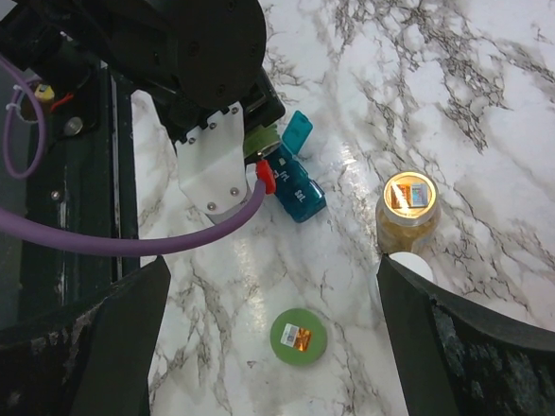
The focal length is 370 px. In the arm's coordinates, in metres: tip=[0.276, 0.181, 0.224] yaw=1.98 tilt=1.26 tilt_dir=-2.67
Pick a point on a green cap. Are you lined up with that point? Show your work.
Green cap: pixel (298, 334)
Going straight down, the gripper lands at: (331, 328)
Offset right in the image ≈ -0.027 m
Offset up in the image ≈ -0.007 m
Image right, in the arm's axes = (cos(yaw), sin(yaw)) = (cos(1.98), sin(1.98)) = (-0.398, 0.917)
Image up, in the arm's axes = (-sin(yaw), cos(yaw)) = (-0.917, -0.398)
Move = offset right · image right + offset up · image up = -0.027 · (-0.398, 0.917) + (-0.007) · (-0.917, -0.398) = (0.017, -0.022) m
Goal = tip + move = (0.276, 0.181) + (0.017, -0.022) = (0.293, 0.159) m
Length of the move = √(0.017² + (-0.022)²) = 0.028 m
Lined up (within 0.02 m)? 0.028 ≥ 0.02, so no
